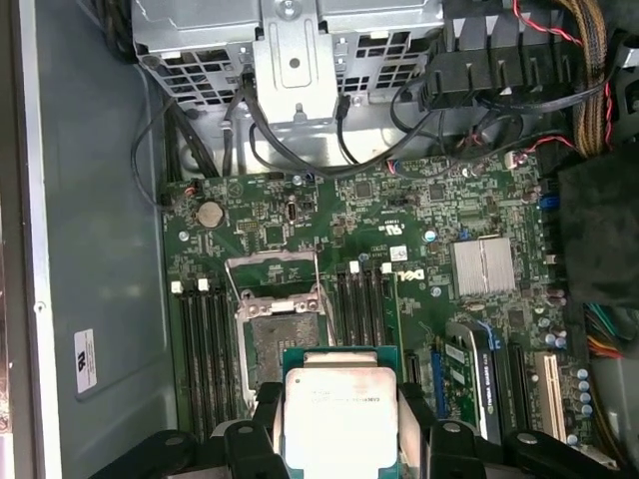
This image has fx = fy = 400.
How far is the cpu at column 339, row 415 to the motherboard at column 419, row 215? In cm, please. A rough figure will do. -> 20 cm
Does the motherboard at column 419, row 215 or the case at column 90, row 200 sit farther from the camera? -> The motherboard
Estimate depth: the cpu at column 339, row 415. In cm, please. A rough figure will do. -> 15 cm
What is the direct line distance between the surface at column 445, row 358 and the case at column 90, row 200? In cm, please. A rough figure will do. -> 25 cm
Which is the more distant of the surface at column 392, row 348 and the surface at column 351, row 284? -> The surface at column 351, row 284
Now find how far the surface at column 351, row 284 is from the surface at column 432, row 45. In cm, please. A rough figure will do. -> 18 cm
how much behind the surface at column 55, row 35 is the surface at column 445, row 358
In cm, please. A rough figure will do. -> 8 cm
